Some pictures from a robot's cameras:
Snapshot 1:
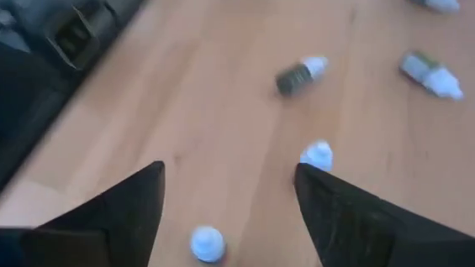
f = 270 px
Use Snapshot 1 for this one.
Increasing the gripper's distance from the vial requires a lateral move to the left.
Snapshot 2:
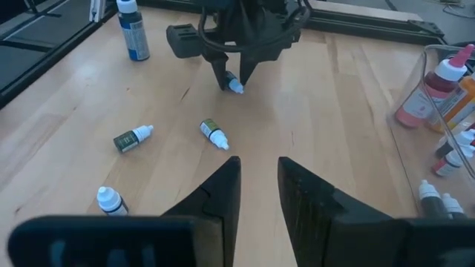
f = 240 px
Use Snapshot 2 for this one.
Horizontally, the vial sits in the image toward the left.
